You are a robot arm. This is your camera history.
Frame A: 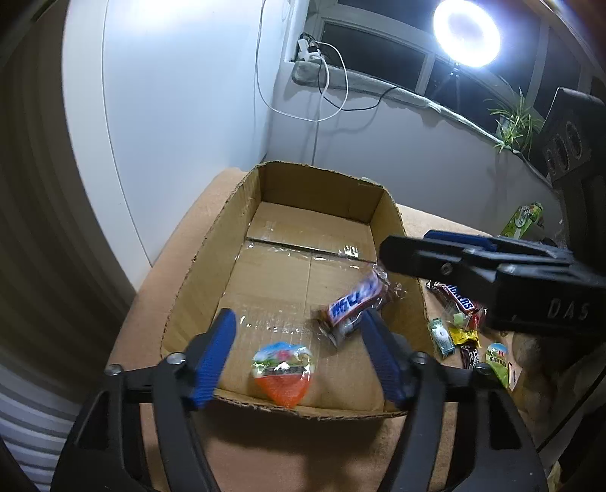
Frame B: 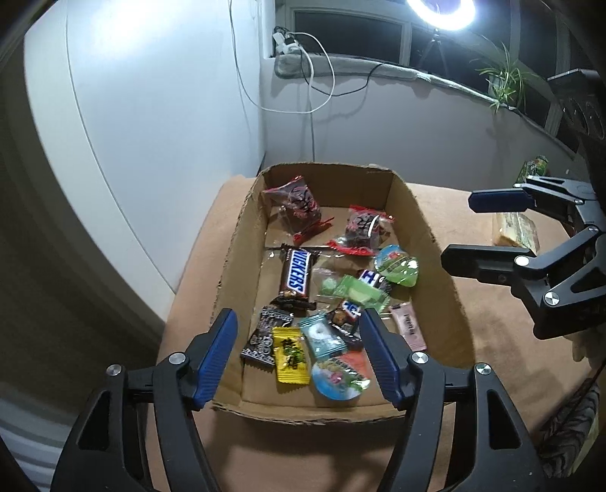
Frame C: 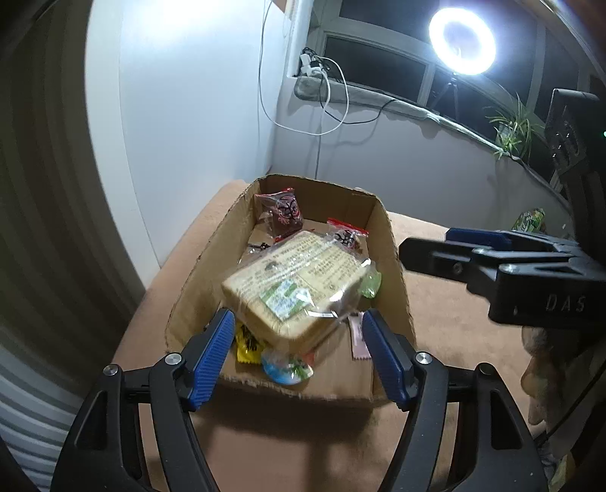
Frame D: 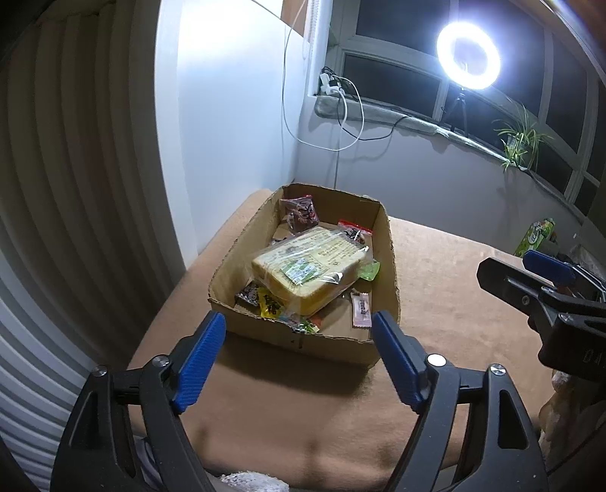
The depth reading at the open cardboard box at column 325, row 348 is one hundred eighty-one millimetres.
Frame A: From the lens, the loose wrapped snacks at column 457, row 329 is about two hundred seven millimetres away.
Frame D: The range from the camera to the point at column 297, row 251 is two hundred forty-three millimetres.
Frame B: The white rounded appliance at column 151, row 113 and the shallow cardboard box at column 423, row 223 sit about two hundred seventy-six millimetres from each other.
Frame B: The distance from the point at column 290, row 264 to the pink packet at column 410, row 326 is one hundred twenty-two millimetres.
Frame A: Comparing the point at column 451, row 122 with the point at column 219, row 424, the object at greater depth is the point at column 451, row 122.
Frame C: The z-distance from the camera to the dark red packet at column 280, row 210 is two hundred seventy-one millimetres.
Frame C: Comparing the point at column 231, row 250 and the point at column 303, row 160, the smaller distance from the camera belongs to the point at column 231, row 250.
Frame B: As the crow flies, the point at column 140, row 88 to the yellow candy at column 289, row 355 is two hundred fifty-two millimetres.
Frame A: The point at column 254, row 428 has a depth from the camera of one hundred twenty-eight millimetres.
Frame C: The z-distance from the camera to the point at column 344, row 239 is two hundred sixty-two millimetres.
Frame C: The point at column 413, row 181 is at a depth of seven hundred twenty-one millimetres.
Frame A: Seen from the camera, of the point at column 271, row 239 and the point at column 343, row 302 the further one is the point at column 271, row 239.
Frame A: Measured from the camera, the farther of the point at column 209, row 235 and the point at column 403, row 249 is the point at column 209, row 235.
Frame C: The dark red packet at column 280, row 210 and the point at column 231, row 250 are eighty millimetres apart.
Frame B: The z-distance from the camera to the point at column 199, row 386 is sixty-five millimetres.
